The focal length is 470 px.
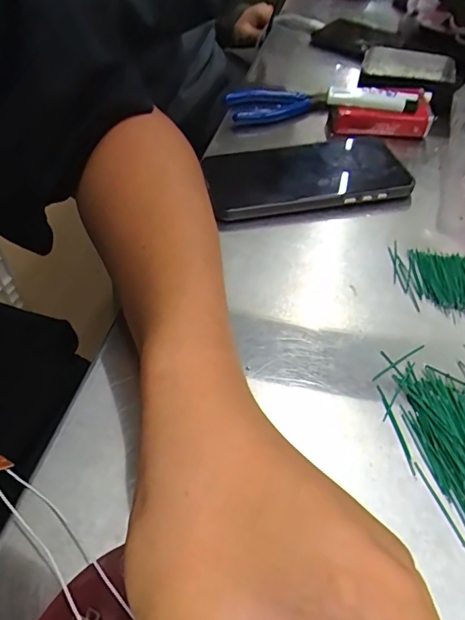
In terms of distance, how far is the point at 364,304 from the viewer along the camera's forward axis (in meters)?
0.309

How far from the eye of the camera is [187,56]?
705mm

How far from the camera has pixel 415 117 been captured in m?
0.422

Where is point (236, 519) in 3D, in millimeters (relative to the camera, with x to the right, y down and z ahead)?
(1, 62, 140)

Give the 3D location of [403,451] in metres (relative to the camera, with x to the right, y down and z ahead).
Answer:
(0.088, 0.073, 0.242)

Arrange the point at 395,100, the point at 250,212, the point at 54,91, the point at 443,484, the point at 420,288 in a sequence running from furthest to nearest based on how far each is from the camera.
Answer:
the point at 395,100, the point at 250,212, the point at 420,288, the point at 54,91, the point at 443,484

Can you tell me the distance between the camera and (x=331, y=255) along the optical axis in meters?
0.338

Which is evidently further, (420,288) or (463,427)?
(420,288)

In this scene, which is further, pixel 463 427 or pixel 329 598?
pixel 463 427

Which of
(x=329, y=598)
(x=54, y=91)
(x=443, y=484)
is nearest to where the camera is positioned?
(x=329, y=598)

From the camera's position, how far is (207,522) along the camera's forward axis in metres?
0.139

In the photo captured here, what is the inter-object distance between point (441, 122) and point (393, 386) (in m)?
0.336

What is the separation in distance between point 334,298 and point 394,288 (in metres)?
0.046

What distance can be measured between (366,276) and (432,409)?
0.103 m

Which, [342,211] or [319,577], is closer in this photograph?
[319,577]

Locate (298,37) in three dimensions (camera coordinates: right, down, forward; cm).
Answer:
(8.5, -34.9, 60.6)

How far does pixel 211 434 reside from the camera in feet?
0.507

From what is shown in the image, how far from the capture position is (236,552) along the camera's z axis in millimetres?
136

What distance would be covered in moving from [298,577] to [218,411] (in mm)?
55

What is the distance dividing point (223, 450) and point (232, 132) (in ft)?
1.254

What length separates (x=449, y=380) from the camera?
0.272 m

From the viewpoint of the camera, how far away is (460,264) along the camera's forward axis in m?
0.328

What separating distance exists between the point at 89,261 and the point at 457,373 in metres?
0.752
